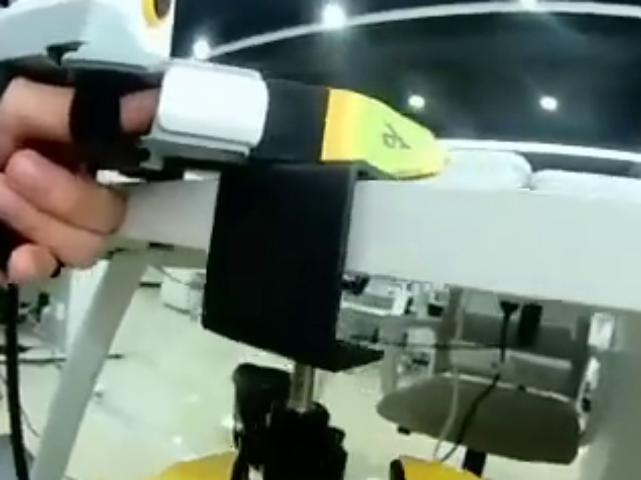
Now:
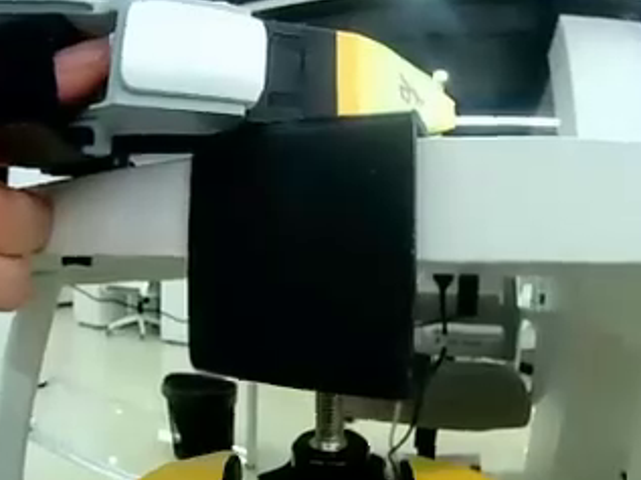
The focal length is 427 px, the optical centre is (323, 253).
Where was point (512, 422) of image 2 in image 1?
[559, 459]
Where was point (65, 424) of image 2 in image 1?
[133, 397]
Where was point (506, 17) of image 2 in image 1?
[614, 46]
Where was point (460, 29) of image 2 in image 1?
[568, 56]
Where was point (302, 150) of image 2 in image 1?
[278, 184]
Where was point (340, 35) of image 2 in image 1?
[334, 93]
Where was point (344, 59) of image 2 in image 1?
[333, 114]
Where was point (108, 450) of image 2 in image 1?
[171, 429]
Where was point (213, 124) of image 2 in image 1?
[230, 156]
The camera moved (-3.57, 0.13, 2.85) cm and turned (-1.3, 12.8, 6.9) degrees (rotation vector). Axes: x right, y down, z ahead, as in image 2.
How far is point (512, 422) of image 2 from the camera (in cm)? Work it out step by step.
In image 1: (559, 459)
Lens distortion: too large to triangulate
Estimated depth ≈ 83.6 cm
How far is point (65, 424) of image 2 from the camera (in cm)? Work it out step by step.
In image 1: (133, 397)
Lens distortion: too large to triangulate
Estimated depth ≈ 152.0 cm
